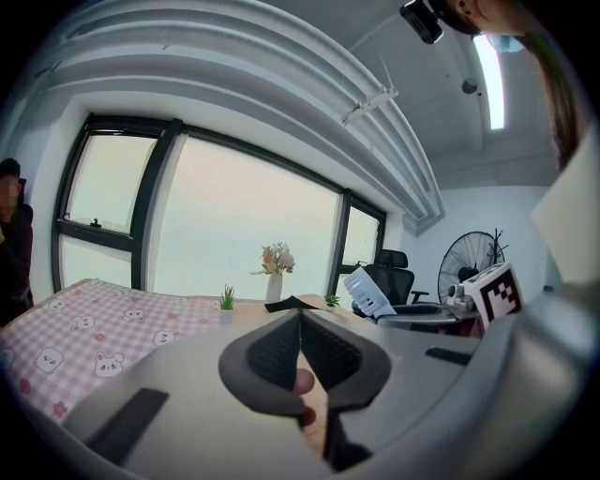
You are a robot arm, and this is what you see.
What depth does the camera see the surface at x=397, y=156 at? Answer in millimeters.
Around 1005 mm
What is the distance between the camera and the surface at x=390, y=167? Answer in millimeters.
Around 1217 mm
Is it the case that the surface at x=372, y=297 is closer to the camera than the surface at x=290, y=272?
Yes
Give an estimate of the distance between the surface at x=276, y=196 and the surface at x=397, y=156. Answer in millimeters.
Around 1151 mm
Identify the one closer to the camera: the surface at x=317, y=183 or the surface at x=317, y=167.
The surface at x=317, y=167
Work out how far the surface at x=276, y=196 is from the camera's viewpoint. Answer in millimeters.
Around 1163 mm
